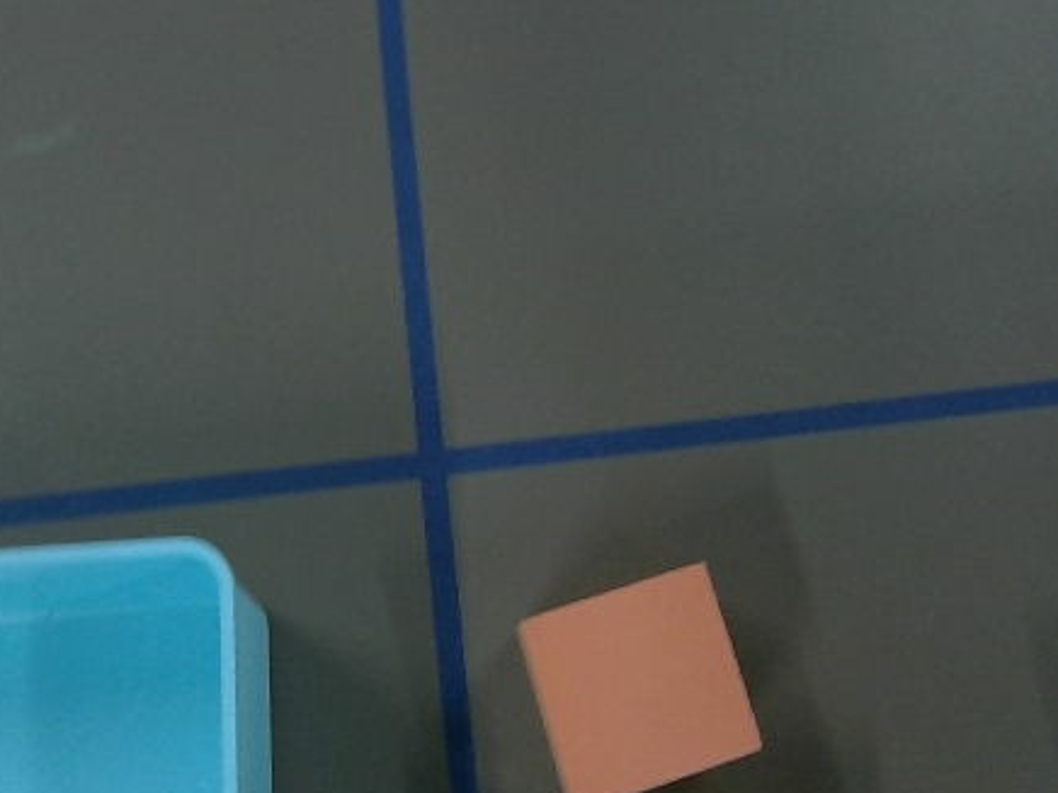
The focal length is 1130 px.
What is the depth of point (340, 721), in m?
0.41
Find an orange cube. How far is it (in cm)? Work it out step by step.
Position in the image: (634, 668)
Edge pixels: (545, 717), (735, 657)
Span in pixels = sqrt((735 - 545)^2 + (717 - 657)^2) = 199 px
Real span ≈ 6.3 cm
Distance from the camera = focal length * real span / span in pixels = 1130 * 6.3 / 199 = 35.8 cm
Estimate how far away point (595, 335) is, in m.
0.43
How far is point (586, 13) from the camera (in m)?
0.46
